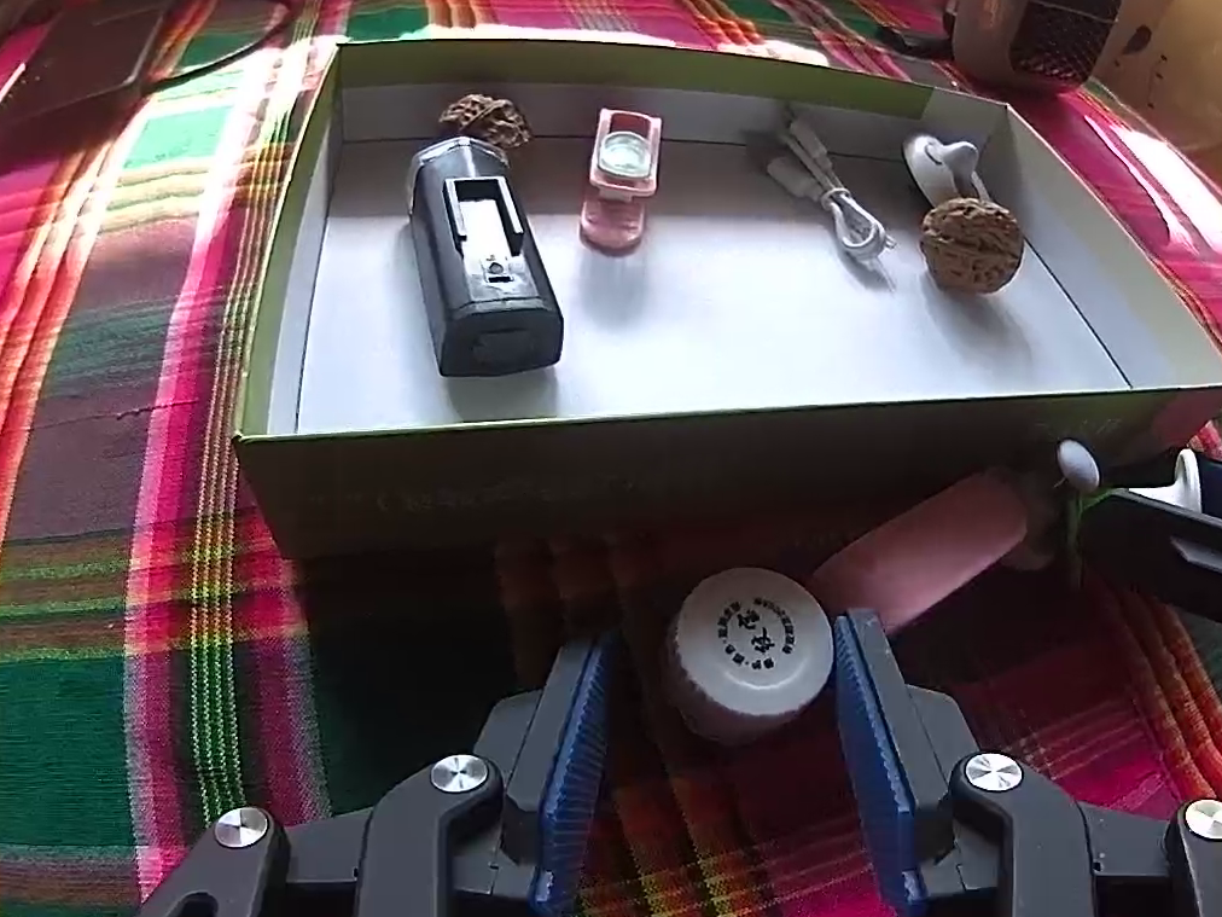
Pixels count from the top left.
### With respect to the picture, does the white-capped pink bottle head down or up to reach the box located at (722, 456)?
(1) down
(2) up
2

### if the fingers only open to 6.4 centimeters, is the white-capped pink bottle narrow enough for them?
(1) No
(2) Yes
2

